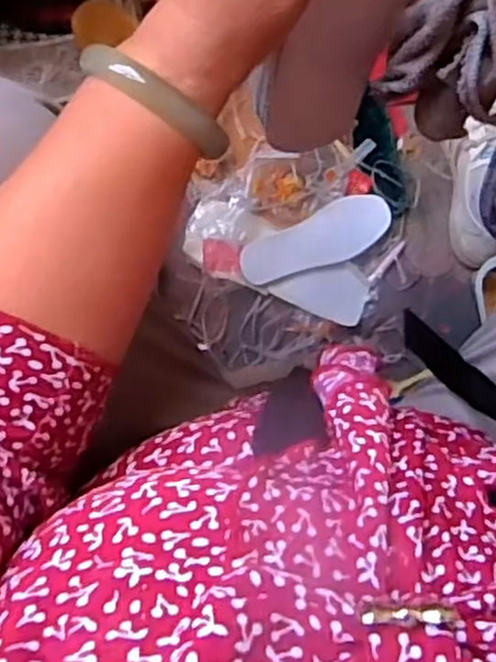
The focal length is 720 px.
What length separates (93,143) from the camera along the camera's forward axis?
0.297 m

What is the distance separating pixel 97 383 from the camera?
0.338m

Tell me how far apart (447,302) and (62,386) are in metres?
0.612

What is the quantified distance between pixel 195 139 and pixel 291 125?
102 millimetres

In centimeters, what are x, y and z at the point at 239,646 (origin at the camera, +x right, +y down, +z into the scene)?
(-0.2, 8.9, 22.1)

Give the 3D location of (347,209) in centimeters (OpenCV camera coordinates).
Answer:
(11.2, -13.7, 79.7)

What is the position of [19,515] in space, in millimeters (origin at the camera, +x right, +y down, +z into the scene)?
(-92, 74, 316)

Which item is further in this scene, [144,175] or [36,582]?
[144,175]

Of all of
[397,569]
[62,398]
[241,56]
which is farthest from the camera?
[62,398]

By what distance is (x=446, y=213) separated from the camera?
2.718 ft

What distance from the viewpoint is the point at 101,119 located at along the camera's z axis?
0.971ft

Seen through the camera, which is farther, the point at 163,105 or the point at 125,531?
the point at 163,105

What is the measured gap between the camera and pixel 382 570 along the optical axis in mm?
255

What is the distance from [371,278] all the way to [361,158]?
13.7 cm

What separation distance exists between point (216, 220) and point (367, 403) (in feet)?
1.619

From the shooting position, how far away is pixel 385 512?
0.274 meters

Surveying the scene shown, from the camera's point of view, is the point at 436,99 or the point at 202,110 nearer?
the point at 202,110

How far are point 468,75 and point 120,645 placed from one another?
0.263 meters

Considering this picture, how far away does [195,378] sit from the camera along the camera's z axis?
18.55 inches

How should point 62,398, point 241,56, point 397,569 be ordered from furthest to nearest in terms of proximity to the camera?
point 62,398 → point 241,56 → point 397,569

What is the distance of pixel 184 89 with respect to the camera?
11.71 inches

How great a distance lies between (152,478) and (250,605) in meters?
0.083

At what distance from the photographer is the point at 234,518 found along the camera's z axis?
27.1cm
